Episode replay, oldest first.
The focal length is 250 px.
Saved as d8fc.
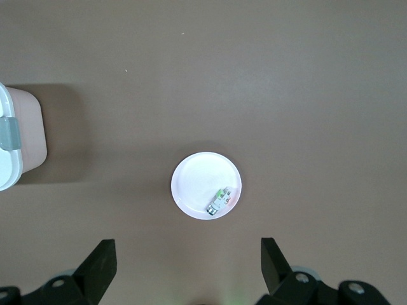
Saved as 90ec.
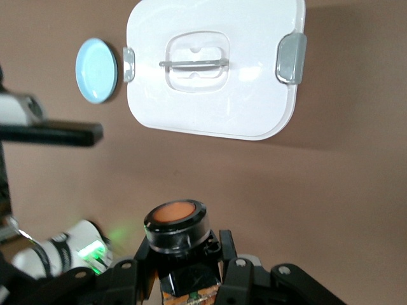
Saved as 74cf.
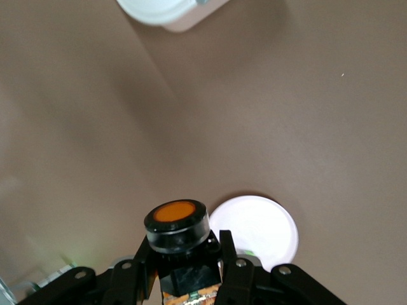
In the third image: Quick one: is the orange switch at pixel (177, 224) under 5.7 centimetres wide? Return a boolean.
true
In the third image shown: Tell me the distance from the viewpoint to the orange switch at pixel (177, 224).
It's roughly 12.2 centimetres from the lens.
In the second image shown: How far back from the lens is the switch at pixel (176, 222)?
That's 12.3 centimetres.
